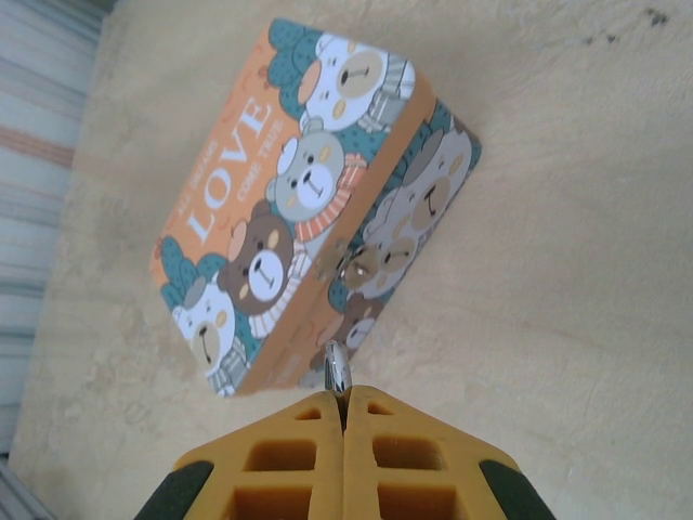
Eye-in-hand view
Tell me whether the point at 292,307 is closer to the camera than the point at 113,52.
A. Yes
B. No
A. Yes
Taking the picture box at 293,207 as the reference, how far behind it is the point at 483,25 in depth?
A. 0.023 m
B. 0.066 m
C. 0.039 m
C. 0.039 m
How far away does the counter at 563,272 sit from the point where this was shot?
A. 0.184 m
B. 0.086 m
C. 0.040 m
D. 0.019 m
A. 0.184 m
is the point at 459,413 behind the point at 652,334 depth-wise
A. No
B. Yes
B. Yes
